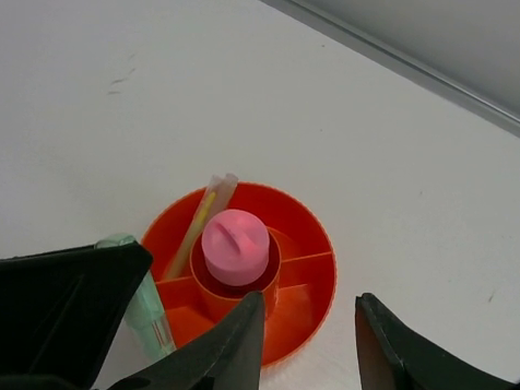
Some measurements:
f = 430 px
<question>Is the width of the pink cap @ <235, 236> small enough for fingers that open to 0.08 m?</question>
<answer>Yes</answer>
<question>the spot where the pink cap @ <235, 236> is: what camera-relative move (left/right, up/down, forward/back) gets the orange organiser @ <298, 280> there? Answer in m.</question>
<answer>Left by 0.033 m, up by 0.035 m and back by 0.101 m</answer>
